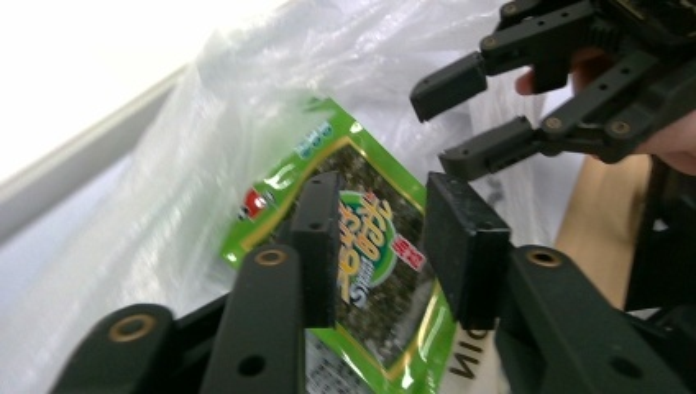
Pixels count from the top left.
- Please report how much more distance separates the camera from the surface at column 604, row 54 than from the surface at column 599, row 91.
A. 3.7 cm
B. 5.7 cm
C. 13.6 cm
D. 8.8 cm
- A.
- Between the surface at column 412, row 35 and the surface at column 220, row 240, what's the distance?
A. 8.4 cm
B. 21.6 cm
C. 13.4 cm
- B.
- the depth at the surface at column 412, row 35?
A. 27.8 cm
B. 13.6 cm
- A.
